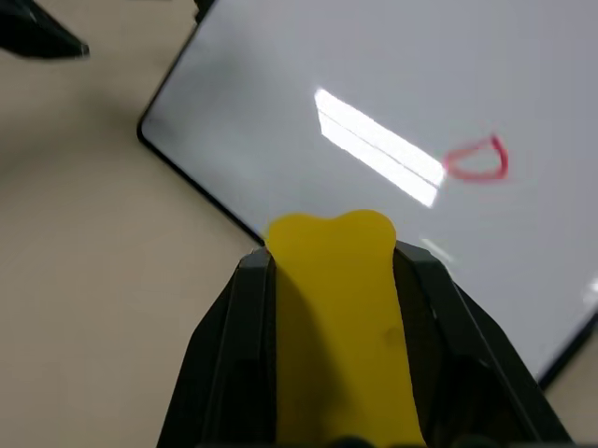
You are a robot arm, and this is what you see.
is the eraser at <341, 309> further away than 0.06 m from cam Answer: Yes
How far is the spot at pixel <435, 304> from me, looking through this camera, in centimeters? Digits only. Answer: 6.9
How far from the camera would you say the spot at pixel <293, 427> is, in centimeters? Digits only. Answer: 7.7
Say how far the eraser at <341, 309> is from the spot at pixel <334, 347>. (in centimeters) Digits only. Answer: 0.9
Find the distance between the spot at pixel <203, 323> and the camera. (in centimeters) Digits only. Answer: 7.0
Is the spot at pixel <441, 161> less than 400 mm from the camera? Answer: Yes
